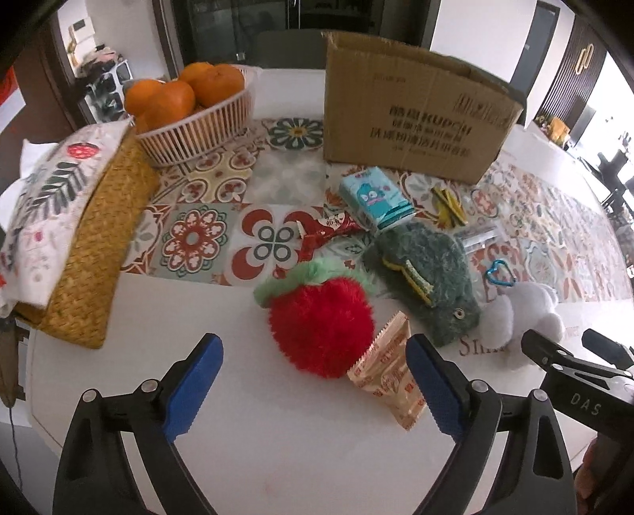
Prompt: After spinning the image a full circle, would the dark green plush seen at (436, 256) lie right or left of centre?
Response: right

Prompt: If a person described the red plush seen at (322, 326) as being to the left of the dark green plush seen at (436, 256) here, did they make an error?
Response: no

Prompt: Reading the photo as a north-up map, which of the blue tissue pack or the red plush seen at (322, 326) would you reach first when walking in from its southern edge?
Response: the red plush

Prompt: Of the statements the blue tissue pack is nearer or the red plush seen at (322, 326) is nearer, regarding closeness to the lens, which one holds?
Response: the red plush is nearer

